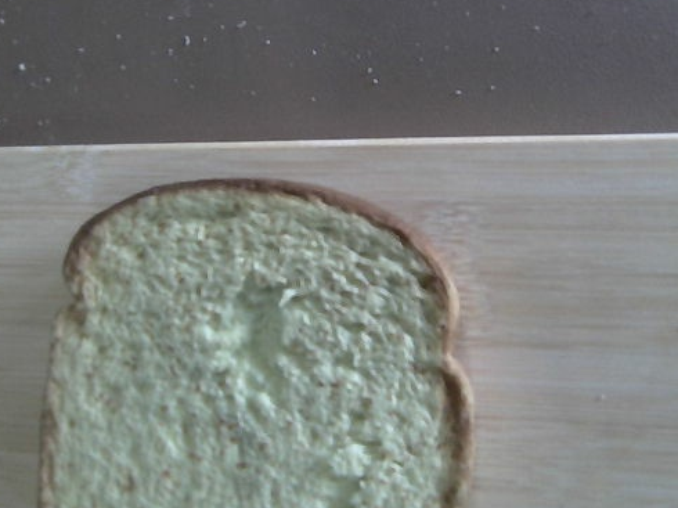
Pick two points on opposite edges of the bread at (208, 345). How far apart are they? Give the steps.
Actual span ≈ 10.5 cm
Endpoints: (53, 345), (450, 345)
Span in pixels = 450 − 53 = 397 px
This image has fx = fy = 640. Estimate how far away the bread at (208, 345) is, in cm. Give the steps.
Distance from the camera = focal length × actual span / span in pixels = 640 × 10.5 / 397 = 16.9 cm
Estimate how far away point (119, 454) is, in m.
0.167
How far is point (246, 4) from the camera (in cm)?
20.0
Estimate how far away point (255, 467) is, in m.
0.160
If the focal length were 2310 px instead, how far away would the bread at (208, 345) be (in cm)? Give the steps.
Distance from the camera = focal length × actual span / span in pixels = 2310 × 10.5 / 397 = 61.1 cm
